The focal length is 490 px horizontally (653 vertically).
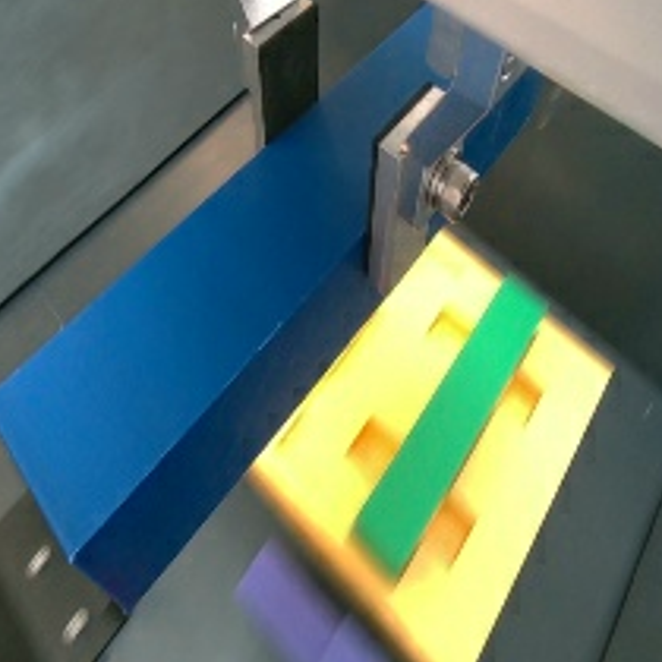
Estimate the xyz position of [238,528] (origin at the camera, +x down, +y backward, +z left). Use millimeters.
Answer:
(119, -397, 75)

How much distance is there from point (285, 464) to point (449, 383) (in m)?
0.13

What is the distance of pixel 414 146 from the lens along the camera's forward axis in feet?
0.37

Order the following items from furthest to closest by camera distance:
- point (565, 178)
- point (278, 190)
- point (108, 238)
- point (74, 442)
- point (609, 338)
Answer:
point (108, 238) > point (609, 338) > point (565, 178) > point (278, 190) > point (74, 442)

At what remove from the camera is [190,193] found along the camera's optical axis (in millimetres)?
533

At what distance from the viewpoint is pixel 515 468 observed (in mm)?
370

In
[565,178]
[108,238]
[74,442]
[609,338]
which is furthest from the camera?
[108,238]

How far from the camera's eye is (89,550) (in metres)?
0.10

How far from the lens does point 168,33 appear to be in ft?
1.78

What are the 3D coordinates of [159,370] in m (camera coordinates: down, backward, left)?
(0.007, -0.110, 0.039)

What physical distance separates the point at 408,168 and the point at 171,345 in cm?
6.3

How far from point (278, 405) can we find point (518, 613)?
32.4 centimetres

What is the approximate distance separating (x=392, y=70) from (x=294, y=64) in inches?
1.47

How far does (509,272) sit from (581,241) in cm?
7.7

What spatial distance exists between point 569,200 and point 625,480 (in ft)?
0.61

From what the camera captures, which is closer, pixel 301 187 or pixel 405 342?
pixel 301 187

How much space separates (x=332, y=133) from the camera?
0.15 m

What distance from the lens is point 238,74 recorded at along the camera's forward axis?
0.59 m

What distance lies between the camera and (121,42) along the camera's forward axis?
515 millimetres

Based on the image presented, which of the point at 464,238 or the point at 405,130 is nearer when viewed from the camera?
the point at 405,130

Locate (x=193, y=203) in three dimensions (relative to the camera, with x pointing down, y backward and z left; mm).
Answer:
(-105, -528, 150)

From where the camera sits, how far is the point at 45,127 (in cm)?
47.9

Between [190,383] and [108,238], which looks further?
[108,238]
